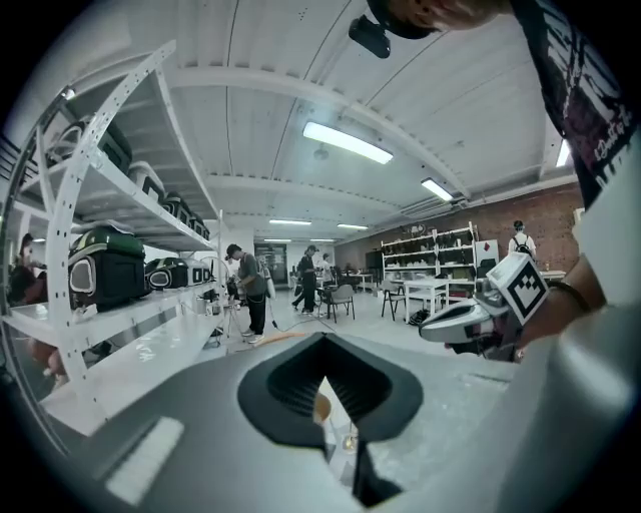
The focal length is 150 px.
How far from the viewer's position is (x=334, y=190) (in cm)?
325.1

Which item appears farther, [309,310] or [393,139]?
[309,310]

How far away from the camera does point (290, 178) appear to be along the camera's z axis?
2.72 metres

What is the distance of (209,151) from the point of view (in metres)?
1.64

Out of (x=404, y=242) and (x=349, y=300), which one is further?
(x=404, y=242)

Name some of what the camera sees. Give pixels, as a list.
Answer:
- cup (347, 439)

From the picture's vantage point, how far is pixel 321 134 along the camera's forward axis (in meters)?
1.31

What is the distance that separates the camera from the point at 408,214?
13.536 ft

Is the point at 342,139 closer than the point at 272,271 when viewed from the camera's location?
Yes

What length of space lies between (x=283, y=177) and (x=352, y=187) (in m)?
1.49

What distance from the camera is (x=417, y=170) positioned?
2.38 metres

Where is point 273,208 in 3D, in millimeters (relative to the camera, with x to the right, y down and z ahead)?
(-1318, -1378, 3994)

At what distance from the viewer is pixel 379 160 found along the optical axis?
171.0 cm

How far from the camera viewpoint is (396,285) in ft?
10.32

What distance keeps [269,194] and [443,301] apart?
5.07 meters

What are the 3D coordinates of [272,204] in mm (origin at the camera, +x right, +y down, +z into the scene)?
(-1267, -1402, 3739)

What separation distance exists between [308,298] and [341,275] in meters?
1.75

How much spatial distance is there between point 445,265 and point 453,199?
1.70 meters
